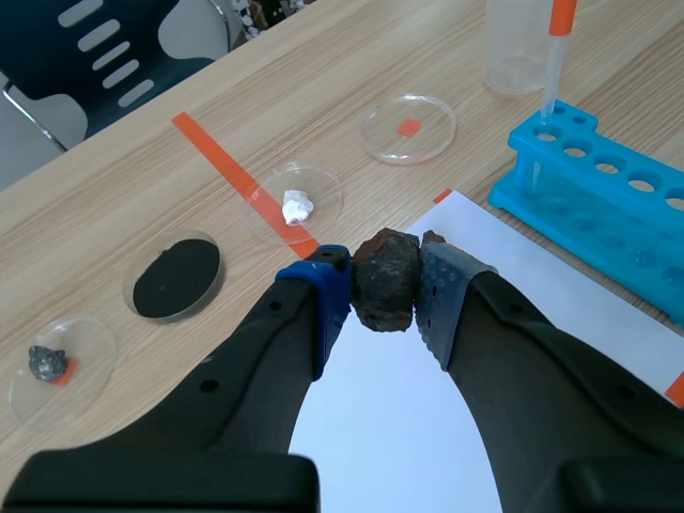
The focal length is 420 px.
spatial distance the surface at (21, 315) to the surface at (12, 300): 2.6 cm
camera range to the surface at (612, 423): 6.7 cm
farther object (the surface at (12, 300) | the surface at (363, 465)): the surface at (12, 300)
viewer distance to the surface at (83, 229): 42.3 cm
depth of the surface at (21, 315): 37.6 cm
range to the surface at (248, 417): 7.8 cm
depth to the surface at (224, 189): 41.5 cm
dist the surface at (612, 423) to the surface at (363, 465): 21.5 cm
